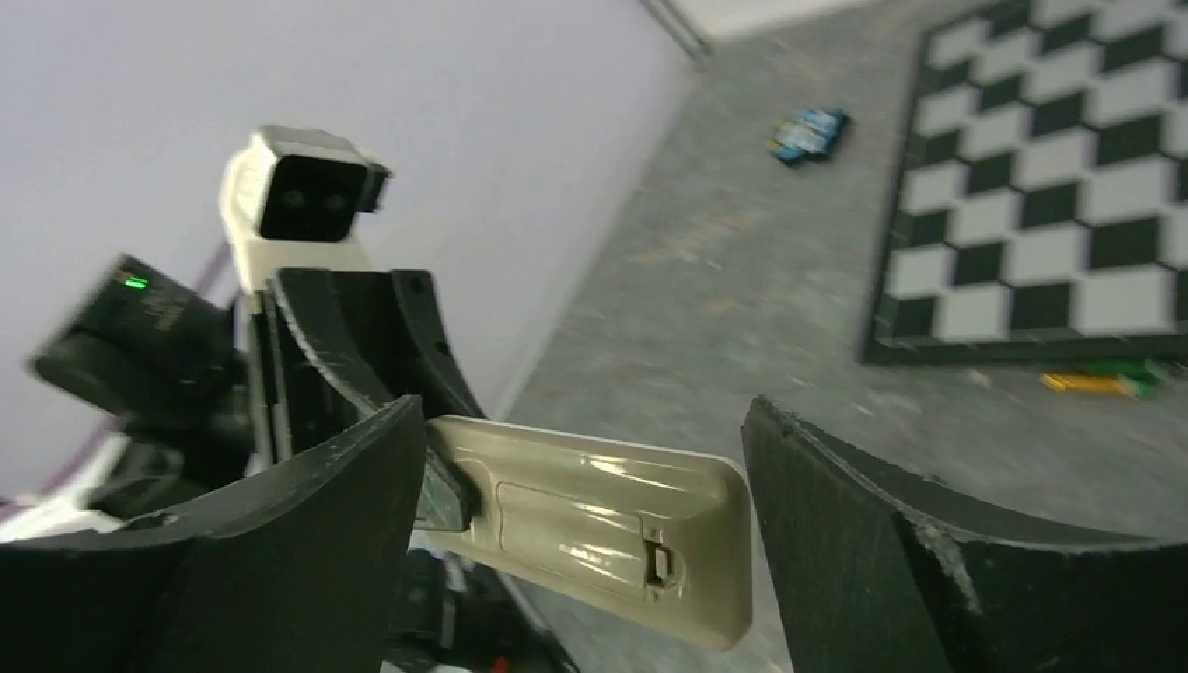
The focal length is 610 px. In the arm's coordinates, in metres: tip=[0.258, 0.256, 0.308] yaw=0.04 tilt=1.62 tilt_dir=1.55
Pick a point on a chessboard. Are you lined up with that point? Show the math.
Chessboard: pixel (1033, 262)
Going straight down, the gripper lands at: (643, 441)
Error right in the image ≈ 0.108 m
Error up in the image ≈ 0.187 m
Image right, in the arm's axes = (cos(yaw), sin(yaw)) = (cos(0.04), sin(0.04)) = (0.999, 0.040)
Image up, in the arm's axes = (-sin(yaw), cos(yaw)) = (-0.040, 0.999)
Move = error right * image right + error up * image up = 0.108 * (0.999, 0.040) + 0.187 * (-0.040, 0.999) = (0.100, 0.191) m
Goal = tip + move = (0.258, 0.256) + (0.100, 0.191) = (0.358, 0.447) m
Distance to move = sqrt(0.100^2 + 0.191^2) = 0.216 m
Lined up (within 0.02 m)? 0.216 >= 0.02, so no
